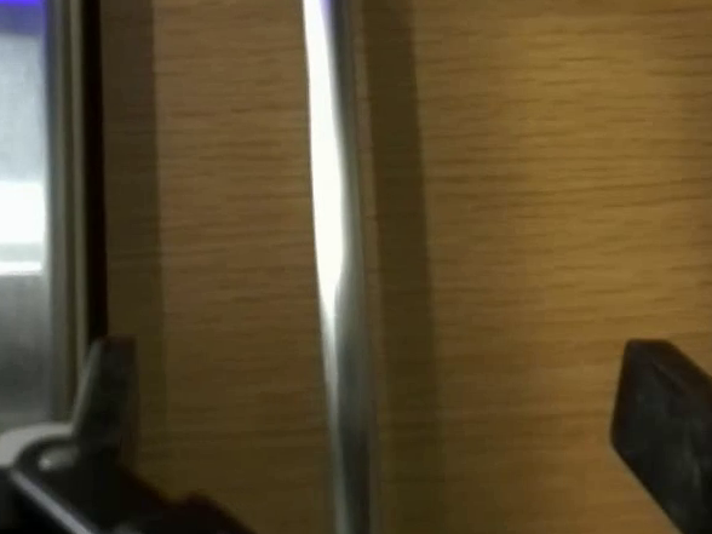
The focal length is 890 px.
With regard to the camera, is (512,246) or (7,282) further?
(512,246)

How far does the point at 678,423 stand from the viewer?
149 mm

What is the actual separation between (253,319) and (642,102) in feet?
0.342

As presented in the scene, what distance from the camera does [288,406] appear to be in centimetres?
19.5

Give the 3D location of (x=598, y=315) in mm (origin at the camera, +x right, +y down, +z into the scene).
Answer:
(53, 11, 211)

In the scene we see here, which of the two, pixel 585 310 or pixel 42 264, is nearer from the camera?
pixel 42 264

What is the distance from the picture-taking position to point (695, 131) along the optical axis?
0.731 feet

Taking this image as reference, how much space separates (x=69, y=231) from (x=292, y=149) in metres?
0.057

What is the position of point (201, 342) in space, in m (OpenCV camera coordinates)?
(-0.034, 0.017, 0.193)

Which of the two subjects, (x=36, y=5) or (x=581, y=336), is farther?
(x=581, y=336)

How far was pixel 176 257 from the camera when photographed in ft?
0.642

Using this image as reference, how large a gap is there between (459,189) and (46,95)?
0.311ft

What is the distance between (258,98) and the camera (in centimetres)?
20.5

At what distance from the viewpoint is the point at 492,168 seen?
0.697ft

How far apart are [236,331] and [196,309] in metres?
0.010

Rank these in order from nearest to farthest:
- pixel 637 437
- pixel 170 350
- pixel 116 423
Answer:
pixel 116 423
pixel 637 437
pixel 170 350

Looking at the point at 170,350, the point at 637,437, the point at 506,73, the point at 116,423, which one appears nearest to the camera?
the point at 116,423

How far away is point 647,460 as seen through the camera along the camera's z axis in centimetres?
15.8

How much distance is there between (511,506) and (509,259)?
54mm

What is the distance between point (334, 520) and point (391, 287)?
0.054 meters

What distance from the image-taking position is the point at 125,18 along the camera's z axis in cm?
20.1

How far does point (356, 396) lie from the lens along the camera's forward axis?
0.173 m

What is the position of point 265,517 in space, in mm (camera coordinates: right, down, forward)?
(-19, 54, 189)
